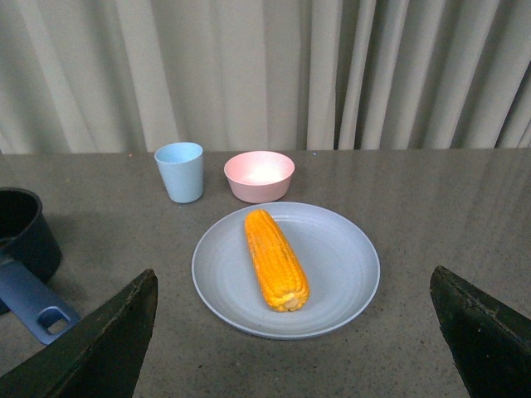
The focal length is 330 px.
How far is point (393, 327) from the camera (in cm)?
35.2
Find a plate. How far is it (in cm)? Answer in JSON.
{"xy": [338, 257], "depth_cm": 43.8}
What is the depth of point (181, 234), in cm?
49.3
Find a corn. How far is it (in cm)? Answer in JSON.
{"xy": [280, 275], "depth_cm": 35.4}
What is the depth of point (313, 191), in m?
0.59
